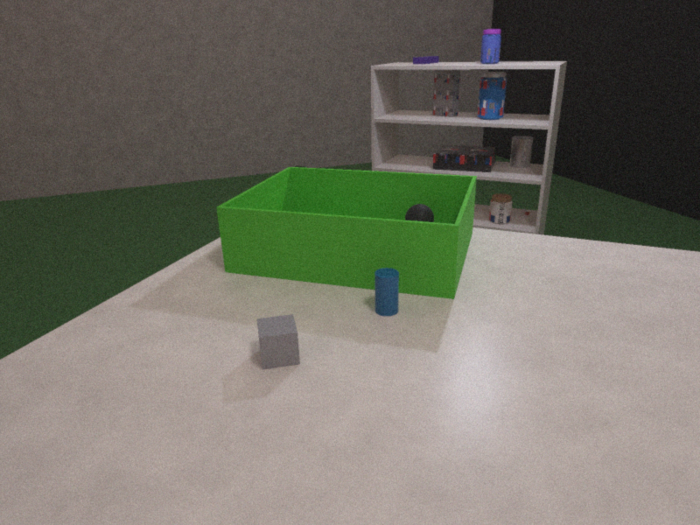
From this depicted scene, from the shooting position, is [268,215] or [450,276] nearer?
[450,276]

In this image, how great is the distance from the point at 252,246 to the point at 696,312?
2.234ft

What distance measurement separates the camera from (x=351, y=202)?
1099mm

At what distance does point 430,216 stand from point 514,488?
59.9 centimetres

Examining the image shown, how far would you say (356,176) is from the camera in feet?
3.517

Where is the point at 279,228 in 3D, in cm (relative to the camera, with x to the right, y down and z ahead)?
(-11.5, -5.5, 83.6)

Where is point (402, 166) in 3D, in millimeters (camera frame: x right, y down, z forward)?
(200, -362, 1936)

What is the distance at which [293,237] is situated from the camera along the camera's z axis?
83.4cm

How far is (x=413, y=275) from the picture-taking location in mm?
795

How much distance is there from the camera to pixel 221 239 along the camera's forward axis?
2.884ft

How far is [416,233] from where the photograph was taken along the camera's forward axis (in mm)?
766

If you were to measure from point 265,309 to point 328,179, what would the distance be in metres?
0.412

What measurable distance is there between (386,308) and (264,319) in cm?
18.4

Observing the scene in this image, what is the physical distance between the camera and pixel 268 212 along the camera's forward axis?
0.830 m

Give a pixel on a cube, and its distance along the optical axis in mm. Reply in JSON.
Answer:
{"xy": [278, 341], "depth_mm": 622}

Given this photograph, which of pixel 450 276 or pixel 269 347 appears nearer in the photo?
pixel 269 347

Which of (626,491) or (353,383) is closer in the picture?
(626,491)

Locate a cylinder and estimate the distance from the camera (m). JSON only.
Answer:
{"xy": [386, 291], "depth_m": 0.730}

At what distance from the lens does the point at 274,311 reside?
770 mm
